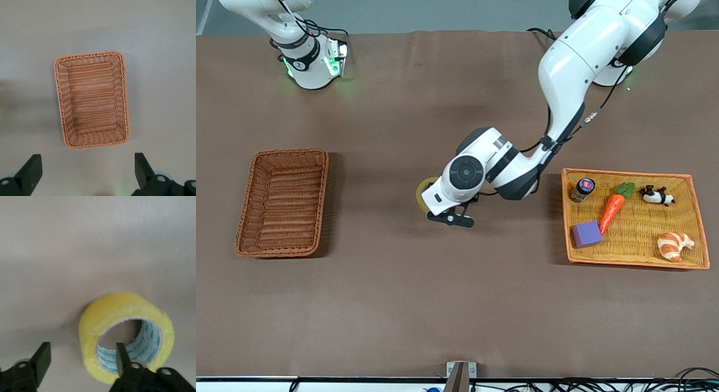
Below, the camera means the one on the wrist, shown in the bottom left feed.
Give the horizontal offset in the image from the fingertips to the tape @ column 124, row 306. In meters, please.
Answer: right 0.04 meters
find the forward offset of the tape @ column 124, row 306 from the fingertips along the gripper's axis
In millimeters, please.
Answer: 6 millimeters
